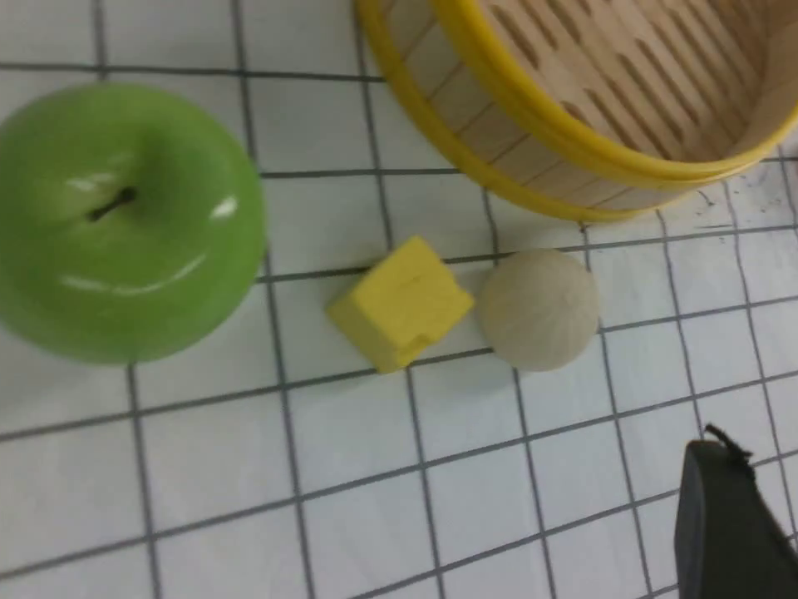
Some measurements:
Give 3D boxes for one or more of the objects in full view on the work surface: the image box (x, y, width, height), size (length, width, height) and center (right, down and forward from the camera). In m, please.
- yellow cube: [327, 237, 147, 137]; [0.038, 0.034, 0.035]; [-0.002, 0.004, 0.285] m
- beige round object: [477, 250, 122, 121]; [0.046, 0.038, 0.038]; [0.056, 0.005, 0.305] m

